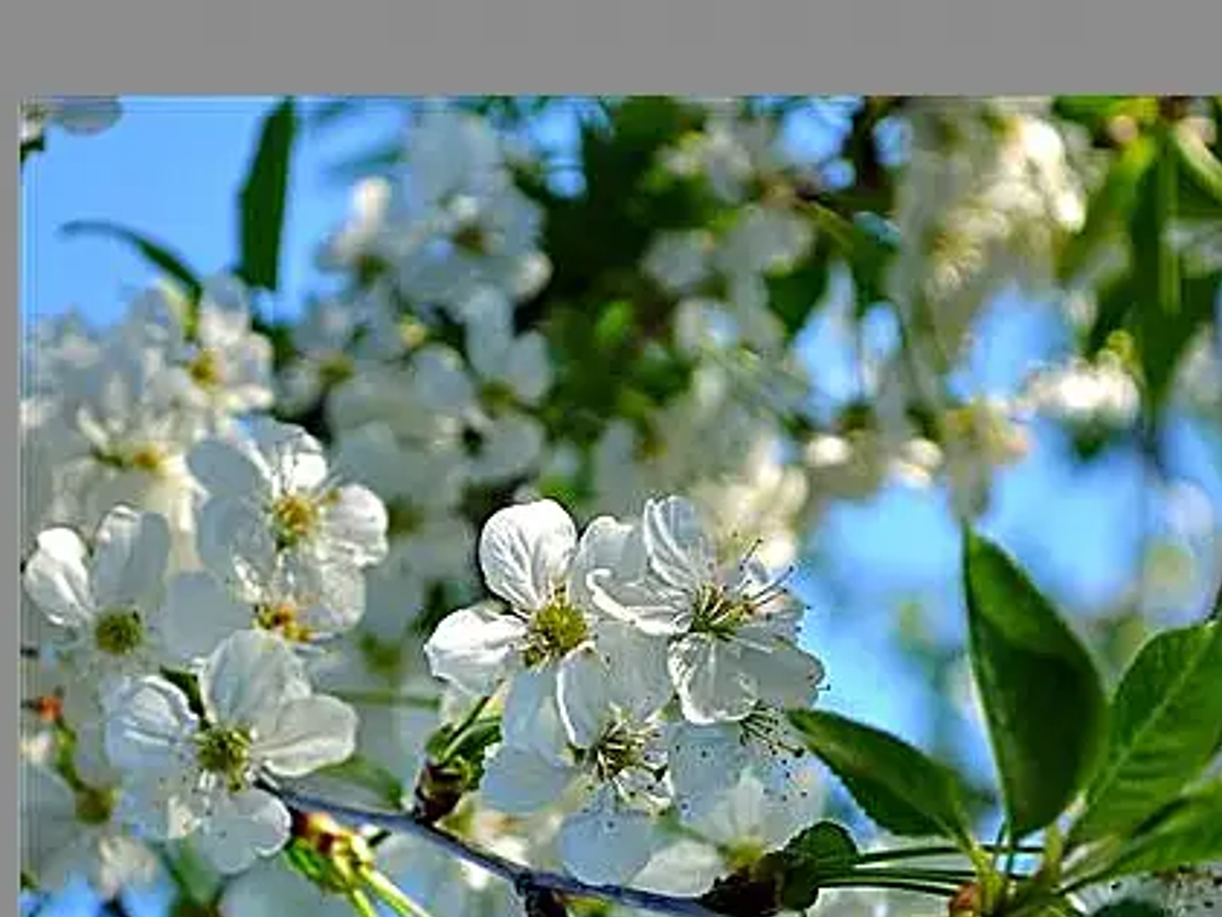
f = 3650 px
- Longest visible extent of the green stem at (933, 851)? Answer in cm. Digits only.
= 2.3
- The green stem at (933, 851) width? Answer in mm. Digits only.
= 1
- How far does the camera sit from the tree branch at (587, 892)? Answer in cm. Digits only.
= 46.8
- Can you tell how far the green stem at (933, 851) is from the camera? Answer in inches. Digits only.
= 18.0
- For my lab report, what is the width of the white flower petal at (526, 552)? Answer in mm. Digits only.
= 12
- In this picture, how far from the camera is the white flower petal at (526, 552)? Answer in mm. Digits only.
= 472
